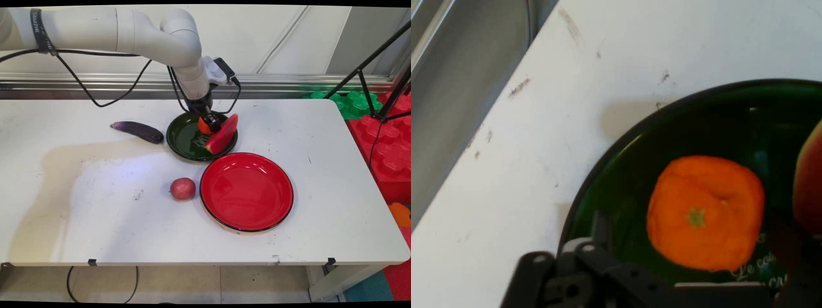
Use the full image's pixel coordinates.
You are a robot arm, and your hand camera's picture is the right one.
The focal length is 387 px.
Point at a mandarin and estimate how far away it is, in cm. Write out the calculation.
Pixel: (707, 211)
Edge pixels: (691, 268), (719, 157)
Size in the image = √((719 - 691)² + (268 - 157)²) = 114 px
Actual size ≈ 5.5 cm
Distance from the camera = focal length × actual size / size in the image = 387 × 5.5 / 114 = 18.7 cm
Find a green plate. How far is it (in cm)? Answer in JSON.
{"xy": [616, 173], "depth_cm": 20.2}
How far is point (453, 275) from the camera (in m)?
0.242
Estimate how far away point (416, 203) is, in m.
0.412
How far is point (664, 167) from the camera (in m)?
0.203
